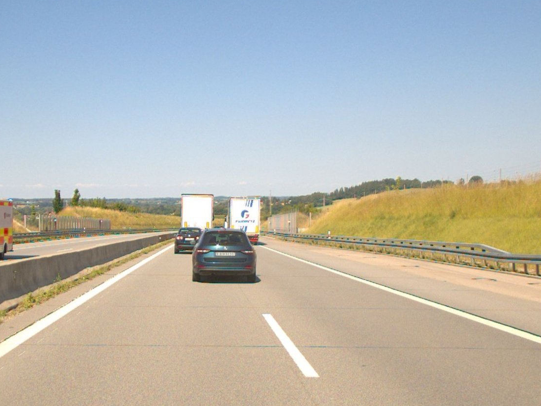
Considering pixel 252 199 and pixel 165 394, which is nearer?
pixel 165 394

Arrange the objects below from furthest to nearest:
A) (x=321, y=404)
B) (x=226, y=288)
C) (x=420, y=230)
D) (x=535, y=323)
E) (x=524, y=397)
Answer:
(x=420, y=230) > (x=226, y=288) > (x=535, y=323) > (x=524, y=397) > (x=321, y=404)

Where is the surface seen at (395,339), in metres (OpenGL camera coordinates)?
(1.73, -1.81, -11.11)

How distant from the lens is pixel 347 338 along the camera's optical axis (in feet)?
36.3

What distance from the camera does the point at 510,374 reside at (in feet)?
28.2

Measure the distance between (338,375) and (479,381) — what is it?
4.70ft

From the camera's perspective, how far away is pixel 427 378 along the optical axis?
27.3ft

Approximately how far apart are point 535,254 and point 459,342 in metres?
17.2

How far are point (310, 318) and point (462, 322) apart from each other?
250 centimetres

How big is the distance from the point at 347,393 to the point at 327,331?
452 centimetres

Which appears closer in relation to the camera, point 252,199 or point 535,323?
point 535,323

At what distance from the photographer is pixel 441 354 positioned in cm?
985

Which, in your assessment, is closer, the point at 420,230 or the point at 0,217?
the point at 0,217

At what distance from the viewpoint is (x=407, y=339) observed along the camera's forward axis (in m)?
11.2

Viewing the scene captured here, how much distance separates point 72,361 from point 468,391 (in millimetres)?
4298

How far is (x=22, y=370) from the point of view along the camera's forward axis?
8.20m

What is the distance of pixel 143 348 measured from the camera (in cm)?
1002

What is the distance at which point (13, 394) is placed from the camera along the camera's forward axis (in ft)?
23.0

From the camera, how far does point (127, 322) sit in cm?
1249

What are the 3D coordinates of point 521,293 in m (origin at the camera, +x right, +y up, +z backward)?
(6.08, -2.10, -19.68)

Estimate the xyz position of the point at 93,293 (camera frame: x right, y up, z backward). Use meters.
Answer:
(-4.01, -1.96, -17.74)

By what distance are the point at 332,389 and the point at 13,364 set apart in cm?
358

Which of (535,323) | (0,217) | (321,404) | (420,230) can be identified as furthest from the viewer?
(420,230)
